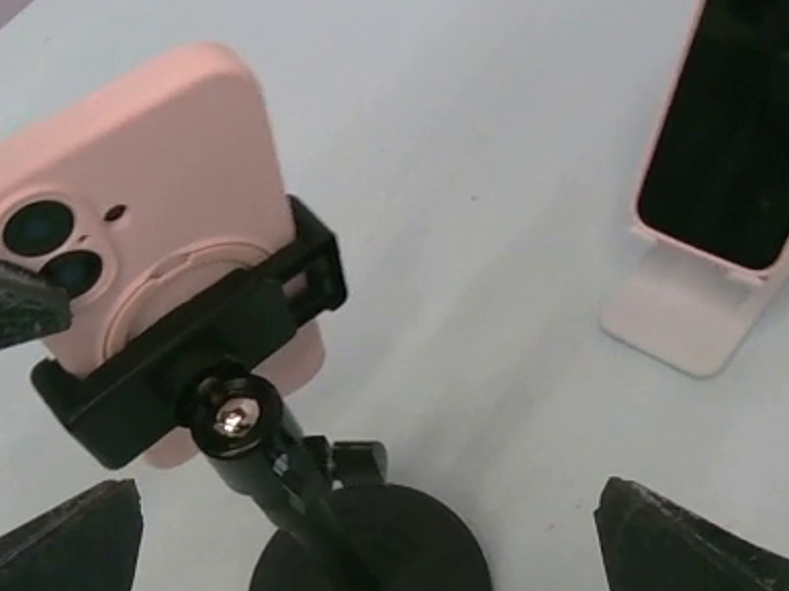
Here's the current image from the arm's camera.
Which half of a non-mirrored copy of this photo contains the phone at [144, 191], right or left?
Left.
Which way should the phone slide to reach the farther side edge of the photo, left or right?
Right.
